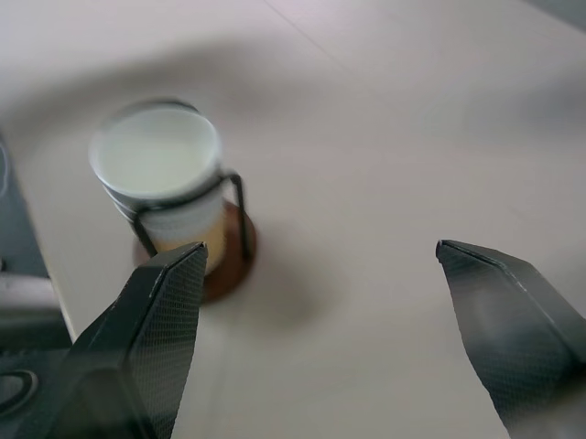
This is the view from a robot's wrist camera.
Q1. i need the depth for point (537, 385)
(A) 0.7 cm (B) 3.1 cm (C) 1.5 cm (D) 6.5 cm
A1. (D)

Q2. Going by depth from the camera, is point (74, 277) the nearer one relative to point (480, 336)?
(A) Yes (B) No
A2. (B)

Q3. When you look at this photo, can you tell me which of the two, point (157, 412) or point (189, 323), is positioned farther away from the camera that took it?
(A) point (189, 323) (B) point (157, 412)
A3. (A)

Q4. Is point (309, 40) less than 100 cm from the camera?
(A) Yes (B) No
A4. (A)

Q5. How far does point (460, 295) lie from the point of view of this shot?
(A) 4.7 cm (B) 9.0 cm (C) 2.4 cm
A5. (B)

